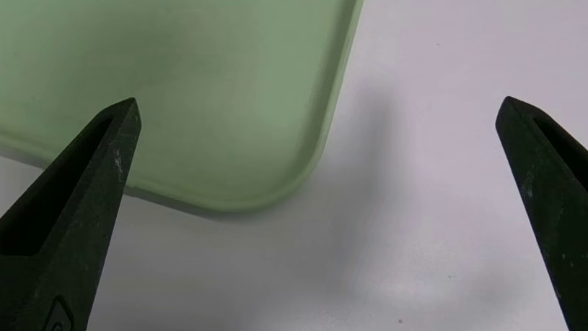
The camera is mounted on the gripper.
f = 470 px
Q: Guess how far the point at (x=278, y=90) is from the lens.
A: Relative to the camera, the point at (x=278, y=90) sits at a depth of 7.3 in.
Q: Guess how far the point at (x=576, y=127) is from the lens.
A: Relative to the camera, the point at (x=576, y=127) sits at a depth of 8.0 in.
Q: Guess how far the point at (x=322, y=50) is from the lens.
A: Relative to the camera, the point at (x=322, y=50) sits at a depth of 7.5 in.
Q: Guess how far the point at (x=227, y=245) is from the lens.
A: Relative to the camera, the point at (x=227, y=245) sits at a depth of 6.9 in.
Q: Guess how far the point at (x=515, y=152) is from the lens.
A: Relative to the camera, the point at (x=515, y=152) sits at a depth of 4.4 in.
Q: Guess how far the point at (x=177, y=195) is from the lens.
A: Relative to the camera, the point at (x=177, y=195) sits at a depth of 6.5 in.
